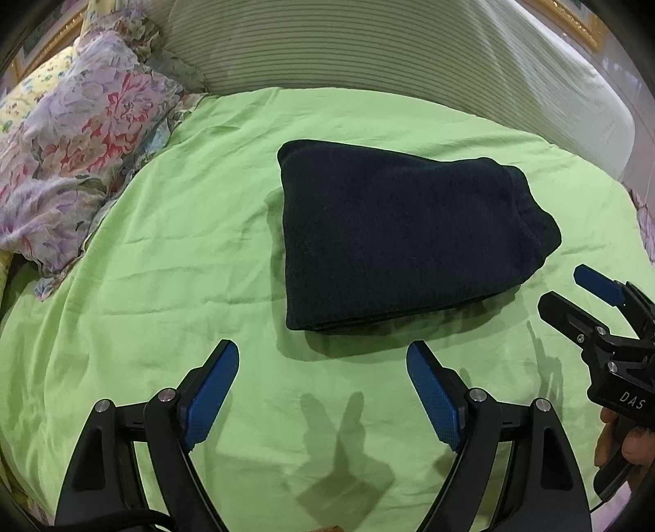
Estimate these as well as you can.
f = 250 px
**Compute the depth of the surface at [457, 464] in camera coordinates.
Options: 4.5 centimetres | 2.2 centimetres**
4.5 centimetres

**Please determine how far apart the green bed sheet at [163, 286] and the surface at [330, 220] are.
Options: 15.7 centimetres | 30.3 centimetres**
15.7 centimetres

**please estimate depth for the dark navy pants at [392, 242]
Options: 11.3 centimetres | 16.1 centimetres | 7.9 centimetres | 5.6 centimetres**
16.1 centimetres

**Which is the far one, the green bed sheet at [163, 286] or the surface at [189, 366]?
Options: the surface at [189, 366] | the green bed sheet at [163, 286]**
the green bed sheet at [163, 286]

